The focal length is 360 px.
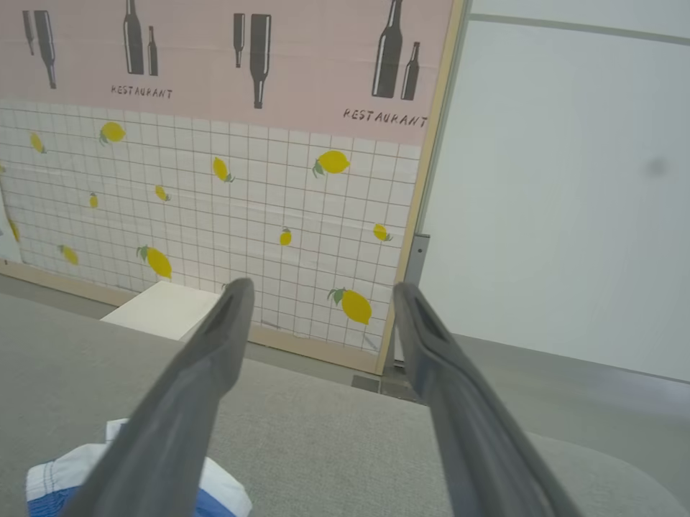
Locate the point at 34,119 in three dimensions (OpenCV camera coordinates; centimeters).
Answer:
(-86.5, -39.0, 88.9)

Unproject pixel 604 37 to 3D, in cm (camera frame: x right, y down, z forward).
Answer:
(55.2, -47.1, 78.0)

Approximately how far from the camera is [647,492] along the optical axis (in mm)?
373

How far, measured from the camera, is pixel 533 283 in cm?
100.2

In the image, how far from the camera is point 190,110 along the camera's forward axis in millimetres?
807

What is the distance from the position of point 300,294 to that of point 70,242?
0.76 m

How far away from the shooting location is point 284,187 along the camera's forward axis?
2.751 feet

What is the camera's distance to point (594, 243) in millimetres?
937

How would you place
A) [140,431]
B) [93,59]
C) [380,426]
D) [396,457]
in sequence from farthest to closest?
[93,59], [380,426], [396,457], [140,431]

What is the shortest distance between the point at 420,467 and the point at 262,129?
2.353ft

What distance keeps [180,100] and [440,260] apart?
0.79 metres

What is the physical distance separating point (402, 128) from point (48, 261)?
1.18 m

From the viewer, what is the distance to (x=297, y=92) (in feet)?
2.47

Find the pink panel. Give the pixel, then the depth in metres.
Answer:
(283,50), 0.727 metres

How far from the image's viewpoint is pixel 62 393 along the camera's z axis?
1.127 ft

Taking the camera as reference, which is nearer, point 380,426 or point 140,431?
point 140,431

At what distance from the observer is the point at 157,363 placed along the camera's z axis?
1.366 ft

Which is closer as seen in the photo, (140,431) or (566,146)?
(140,431)
